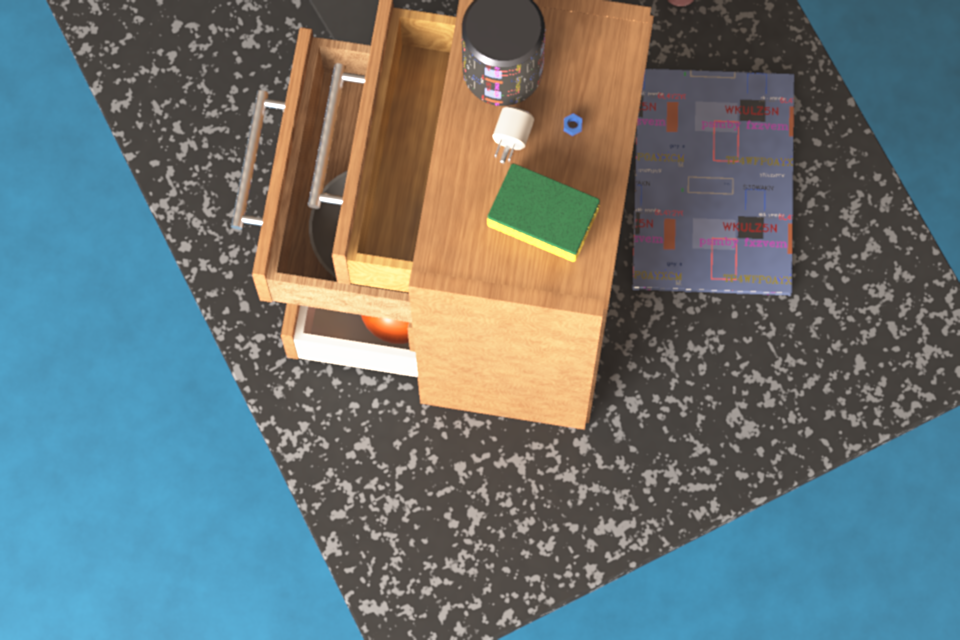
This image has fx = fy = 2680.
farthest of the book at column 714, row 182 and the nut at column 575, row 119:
book
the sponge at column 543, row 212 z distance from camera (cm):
240
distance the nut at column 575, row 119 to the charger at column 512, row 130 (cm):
6
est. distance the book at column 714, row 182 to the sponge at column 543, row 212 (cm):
55
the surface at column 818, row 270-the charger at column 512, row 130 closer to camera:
charger at column 512, row 130
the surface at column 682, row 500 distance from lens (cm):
283
